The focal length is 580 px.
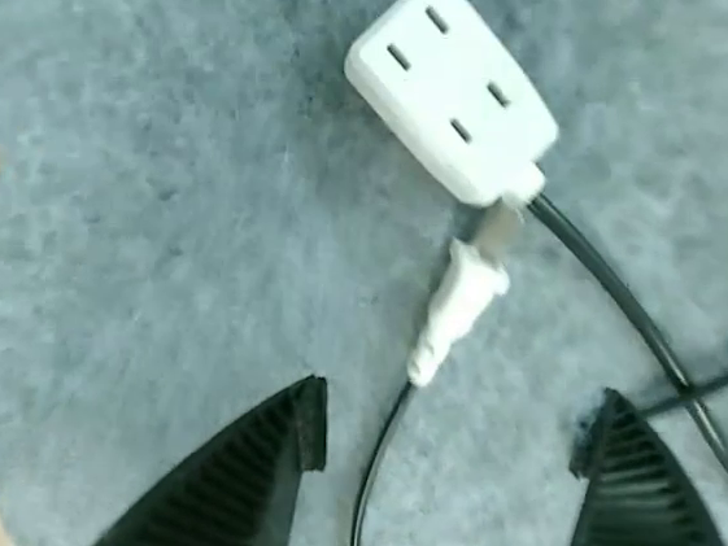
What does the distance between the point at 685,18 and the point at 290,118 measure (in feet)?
0.35

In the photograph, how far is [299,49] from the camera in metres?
0.15

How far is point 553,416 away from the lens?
175 mm

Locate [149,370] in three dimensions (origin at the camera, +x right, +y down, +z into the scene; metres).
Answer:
(-0.060, 0.027, 0.165)

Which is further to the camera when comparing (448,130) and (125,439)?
(125,439)

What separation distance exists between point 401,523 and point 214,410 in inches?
2.67

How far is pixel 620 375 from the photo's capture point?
0.17 m

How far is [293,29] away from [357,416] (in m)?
0.11

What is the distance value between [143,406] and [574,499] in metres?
0.13

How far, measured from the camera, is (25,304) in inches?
6.27

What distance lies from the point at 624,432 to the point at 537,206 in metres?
0.07

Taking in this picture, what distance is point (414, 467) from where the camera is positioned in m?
0.18

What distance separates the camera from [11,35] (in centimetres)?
14.4

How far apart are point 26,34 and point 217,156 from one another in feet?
0.17

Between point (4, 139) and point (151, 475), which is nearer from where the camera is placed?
point (4, 139)

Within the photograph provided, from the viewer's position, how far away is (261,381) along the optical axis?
168 mm

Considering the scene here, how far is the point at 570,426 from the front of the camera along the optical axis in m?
0.18

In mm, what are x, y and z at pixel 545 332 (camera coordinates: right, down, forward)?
(53, 17, 169)

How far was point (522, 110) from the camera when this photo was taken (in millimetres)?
138

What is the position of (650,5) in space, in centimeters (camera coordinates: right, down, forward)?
(7.4, -6.9, 15.2)

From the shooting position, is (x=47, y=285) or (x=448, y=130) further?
(x=47, y=285)
